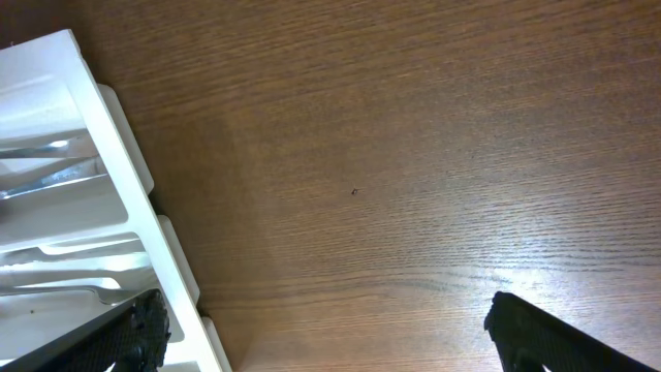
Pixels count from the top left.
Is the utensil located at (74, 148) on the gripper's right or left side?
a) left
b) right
a)
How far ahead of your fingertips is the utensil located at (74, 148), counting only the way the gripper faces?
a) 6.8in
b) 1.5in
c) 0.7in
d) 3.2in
a)
